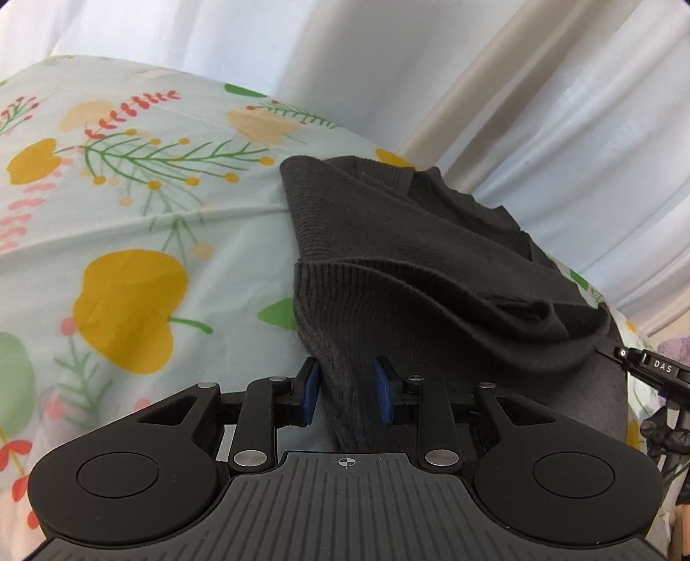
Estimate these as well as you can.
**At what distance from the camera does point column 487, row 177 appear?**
43.6 cm

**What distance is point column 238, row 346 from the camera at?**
16.5 cm

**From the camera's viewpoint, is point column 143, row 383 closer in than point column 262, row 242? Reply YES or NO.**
YES

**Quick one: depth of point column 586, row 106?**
31.0 cm

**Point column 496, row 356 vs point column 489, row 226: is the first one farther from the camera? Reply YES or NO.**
NO

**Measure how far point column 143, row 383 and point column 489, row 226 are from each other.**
37.4 cm

